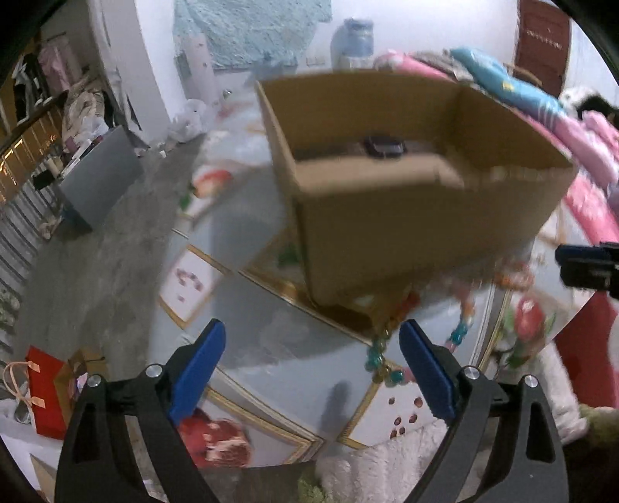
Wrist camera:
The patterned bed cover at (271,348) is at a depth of 6.1 inches.
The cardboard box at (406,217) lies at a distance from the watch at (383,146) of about 8.3 inches.
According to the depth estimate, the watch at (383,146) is 10.2 inches from the camera.
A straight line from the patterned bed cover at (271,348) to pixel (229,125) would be 15.8 inches long.
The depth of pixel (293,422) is 5.0 inches.
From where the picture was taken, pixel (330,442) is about 4.7 inches away.
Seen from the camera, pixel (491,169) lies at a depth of 9.4 inches.
